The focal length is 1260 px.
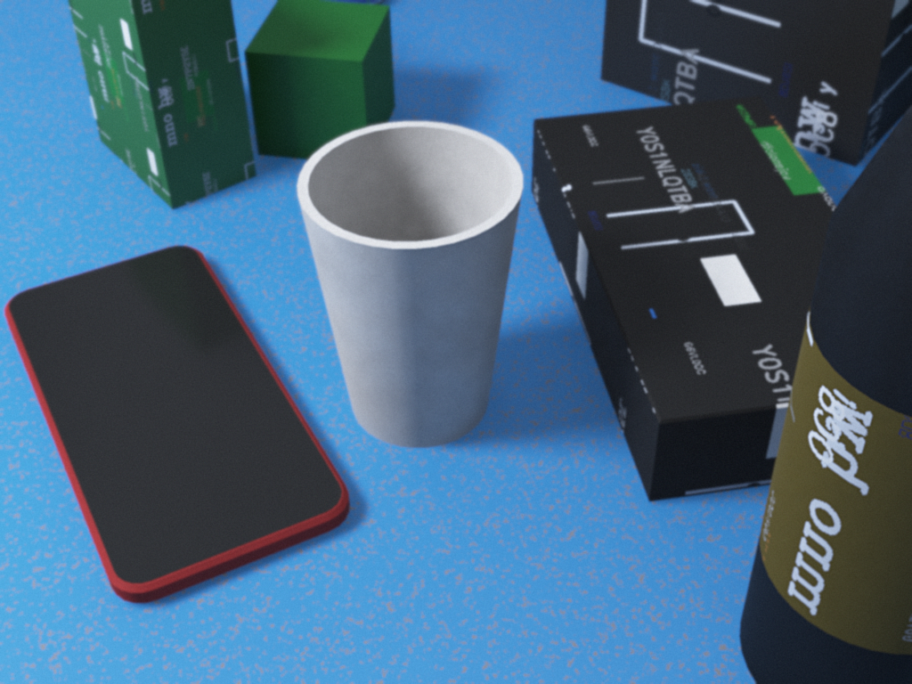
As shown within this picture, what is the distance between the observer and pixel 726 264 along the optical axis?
42.1 centimetres

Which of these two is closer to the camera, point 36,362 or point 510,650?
point 510,650

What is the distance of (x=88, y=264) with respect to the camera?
1.590 feet

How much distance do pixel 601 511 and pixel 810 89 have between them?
229mm

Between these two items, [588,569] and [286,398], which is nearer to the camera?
[588,569]

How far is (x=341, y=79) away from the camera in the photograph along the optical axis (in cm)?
50.8

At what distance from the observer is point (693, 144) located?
477mm

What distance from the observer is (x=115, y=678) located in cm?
34.4

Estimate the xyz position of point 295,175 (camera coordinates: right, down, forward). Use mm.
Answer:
(-68, -70, 529)

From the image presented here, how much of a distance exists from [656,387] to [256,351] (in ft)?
0.462

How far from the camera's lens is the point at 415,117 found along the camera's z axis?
563 mm

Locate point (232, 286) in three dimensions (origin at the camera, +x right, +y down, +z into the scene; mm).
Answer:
(-84, -21, 473)

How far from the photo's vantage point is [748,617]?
0.339 meters

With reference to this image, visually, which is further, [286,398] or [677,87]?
[677,87]

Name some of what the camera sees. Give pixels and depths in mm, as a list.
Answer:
- cube (319, 74): 509 mm
- cup (417, 292): 355 mm

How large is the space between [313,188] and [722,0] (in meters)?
0.234

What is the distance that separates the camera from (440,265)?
34.9 centimetres

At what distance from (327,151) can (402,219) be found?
40mm
